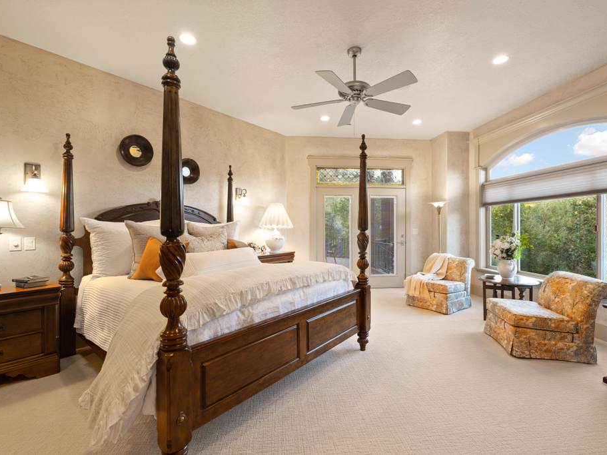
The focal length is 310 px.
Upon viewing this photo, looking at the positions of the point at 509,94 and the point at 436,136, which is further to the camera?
the point at 436,136

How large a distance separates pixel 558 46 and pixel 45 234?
5.16m

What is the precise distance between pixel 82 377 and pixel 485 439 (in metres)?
2.96

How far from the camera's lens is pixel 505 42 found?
2724 millimetres

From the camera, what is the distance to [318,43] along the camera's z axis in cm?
282

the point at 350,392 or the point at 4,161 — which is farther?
the point at 4,161

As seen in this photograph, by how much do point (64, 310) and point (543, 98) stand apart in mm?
5899

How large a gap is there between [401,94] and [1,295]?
4398 mm

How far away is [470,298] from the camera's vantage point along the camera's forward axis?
4.60 meters

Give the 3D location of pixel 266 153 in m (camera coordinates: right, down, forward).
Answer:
(-0.62, -1.28, 5.38)

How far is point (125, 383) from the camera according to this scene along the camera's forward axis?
1.49 meters

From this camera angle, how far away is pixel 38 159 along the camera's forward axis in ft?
9.87

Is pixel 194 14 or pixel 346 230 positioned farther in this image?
pixel 346 230

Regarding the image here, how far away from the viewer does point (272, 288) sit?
2.12 m

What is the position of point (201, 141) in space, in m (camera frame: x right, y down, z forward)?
(-1.41, -1.20, 4.37)

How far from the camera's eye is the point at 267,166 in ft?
17.7

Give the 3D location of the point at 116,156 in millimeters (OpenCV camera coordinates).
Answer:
(-2063, -792, 3525)

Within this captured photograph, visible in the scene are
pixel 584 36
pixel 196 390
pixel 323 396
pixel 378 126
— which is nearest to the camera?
pixel 196 390

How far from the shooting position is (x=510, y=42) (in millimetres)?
2732

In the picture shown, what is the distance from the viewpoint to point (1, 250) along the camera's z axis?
2.82m

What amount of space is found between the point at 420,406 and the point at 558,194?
11.2 feet

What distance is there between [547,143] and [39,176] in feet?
19.2

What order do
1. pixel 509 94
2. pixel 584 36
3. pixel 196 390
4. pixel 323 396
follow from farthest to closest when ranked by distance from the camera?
pixel 509 94 > pixel 584 36 > pixel 323 396 > pixel 196 390
